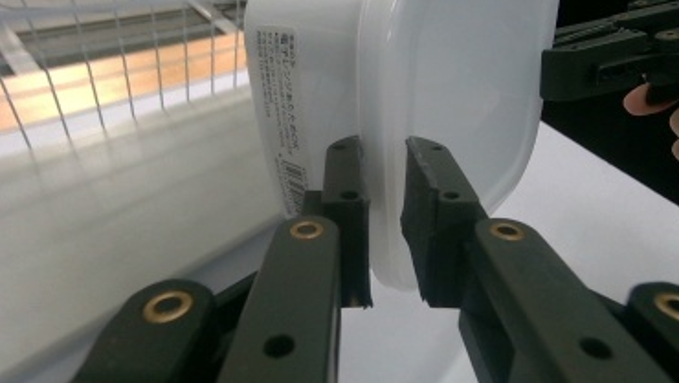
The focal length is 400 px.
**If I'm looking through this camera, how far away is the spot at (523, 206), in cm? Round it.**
40 cm

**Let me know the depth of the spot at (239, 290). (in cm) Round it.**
7 cm

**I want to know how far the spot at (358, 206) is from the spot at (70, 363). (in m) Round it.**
0.23 m

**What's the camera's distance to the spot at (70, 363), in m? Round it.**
0.23 m

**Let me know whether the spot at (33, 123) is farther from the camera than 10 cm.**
Yes

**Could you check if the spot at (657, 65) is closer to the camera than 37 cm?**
Yes

